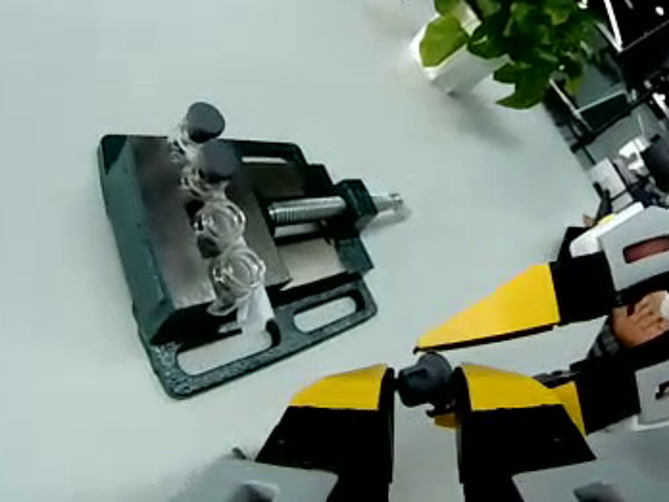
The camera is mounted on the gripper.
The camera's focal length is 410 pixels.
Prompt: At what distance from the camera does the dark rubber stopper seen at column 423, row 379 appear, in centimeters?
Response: I'd say 12.2 centimeters.

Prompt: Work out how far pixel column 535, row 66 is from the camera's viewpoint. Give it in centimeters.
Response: Its depth is about 50.9 centimeters.

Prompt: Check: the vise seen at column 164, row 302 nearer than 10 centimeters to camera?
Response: no

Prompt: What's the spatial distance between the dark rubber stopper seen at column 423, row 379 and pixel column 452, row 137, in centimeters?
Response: ~49.2 centimeters

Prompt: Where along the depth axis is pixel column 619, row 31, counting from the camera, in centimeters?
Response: About 390.6 centimeters.

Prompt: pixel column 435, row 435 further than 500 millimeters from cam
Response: no

